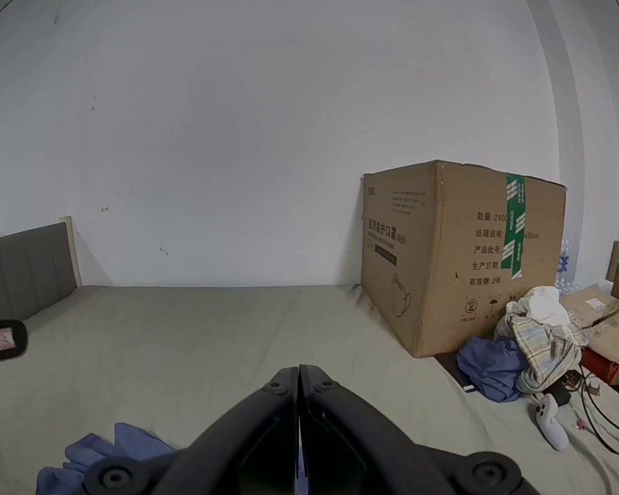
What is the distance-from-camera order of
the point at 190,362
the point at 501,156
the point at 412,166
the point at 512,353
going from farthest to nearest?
the point at 501,156 → the point at 412,166 → the point at 190,362 → the point at 512,353

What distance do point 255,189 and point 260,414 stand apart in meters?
1.105

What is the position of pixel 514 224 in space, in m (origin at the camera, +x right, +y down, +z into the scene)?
(0.546, -0.064, 0.565)

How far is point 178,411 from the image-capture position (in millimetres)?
419

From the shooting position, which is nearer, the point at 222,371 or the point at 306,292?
the point at 222,371

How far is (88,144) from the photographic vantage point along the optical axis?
3.194ft

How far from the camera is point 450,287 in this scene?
0.588 m

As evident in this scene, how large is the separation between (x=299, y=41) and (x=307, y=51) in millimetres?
70

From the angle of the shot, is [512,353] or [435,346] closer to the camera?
[512,353]

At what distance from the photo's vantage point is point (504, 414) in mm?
373

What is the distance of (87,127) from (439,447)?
1.797 metres

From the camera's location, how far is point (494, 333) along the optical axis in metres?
0.571

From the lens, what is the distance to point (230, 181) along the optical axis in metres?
1.092

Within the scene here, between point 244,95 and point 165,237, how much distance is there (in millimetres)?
739

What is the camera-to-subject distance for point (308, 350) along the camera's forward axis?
670 mm

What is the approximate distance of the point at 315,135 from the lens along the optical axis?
1.080 m

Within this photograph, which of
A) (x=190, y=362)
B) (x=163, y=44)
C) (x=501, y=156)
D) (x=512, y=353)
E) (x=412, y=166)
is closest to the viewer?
(x=512, y=353)

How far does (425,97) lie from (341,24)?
53.7cm

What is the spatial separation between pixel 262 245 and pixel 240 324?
0.435 meters

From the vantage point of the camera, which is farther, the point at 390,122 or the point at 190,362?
the point at 390,122

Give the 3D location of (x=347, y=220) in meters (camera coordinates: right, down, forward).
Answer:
(0.172, -0.123, 1.169)

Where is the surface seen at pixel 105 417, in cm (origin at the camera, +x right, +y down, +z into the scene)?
(-41.3, 34.4, 35.0)

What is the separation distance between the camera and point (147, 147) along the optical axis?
3.347ft
